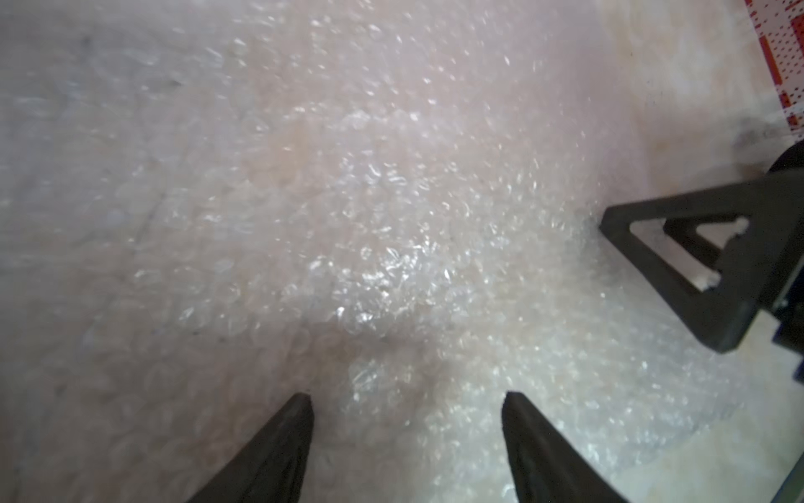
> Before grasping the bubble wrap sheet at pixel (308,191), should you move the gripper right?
No
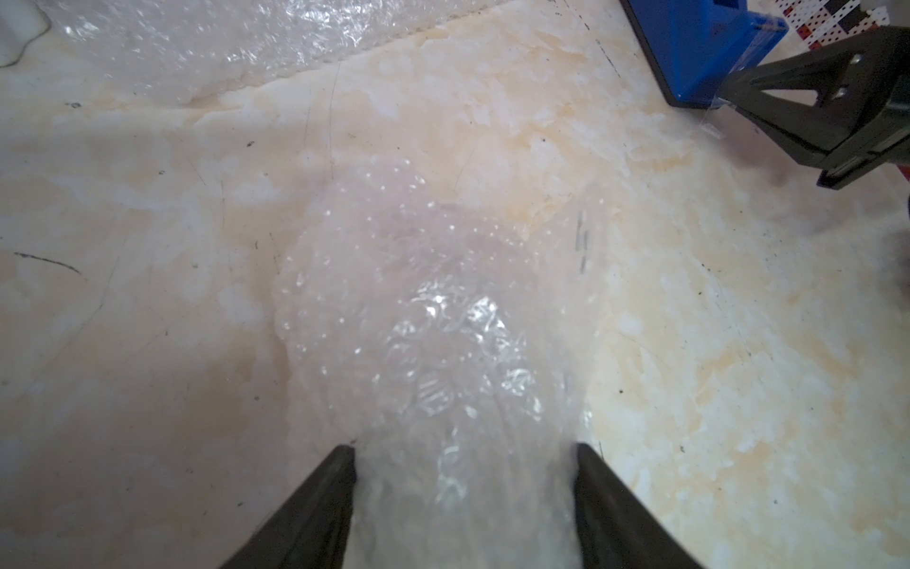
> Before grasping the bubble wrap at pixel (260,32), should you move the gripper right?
No
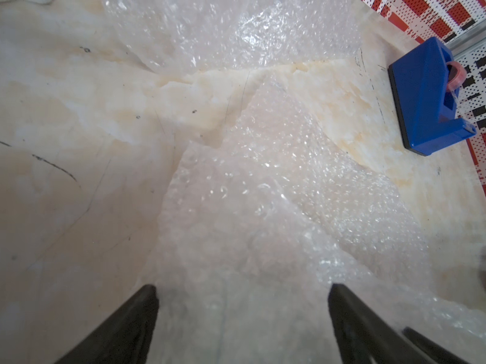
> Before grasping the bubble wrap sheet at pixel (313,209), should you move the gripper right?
Yes
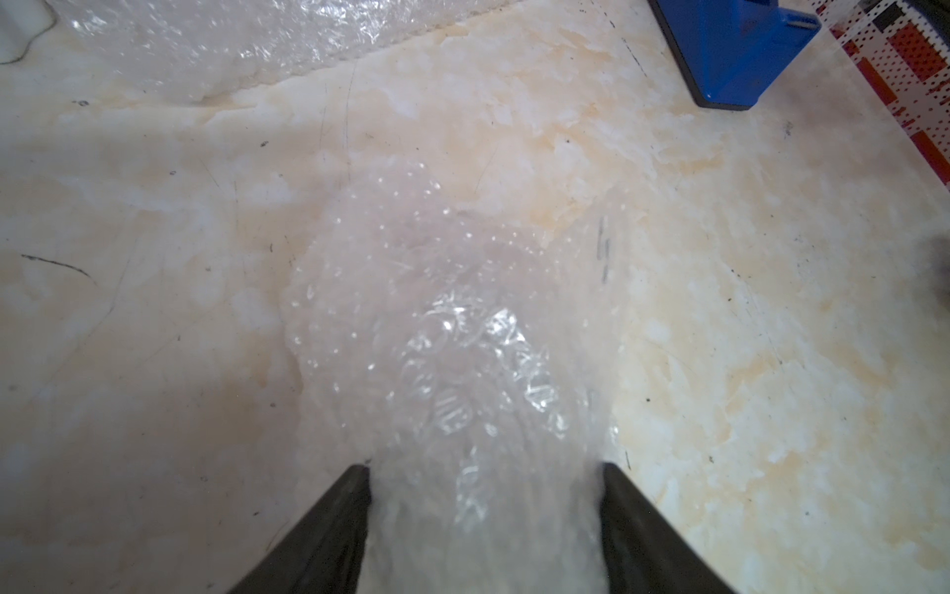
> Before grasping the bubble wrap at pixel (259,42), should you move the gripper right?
No
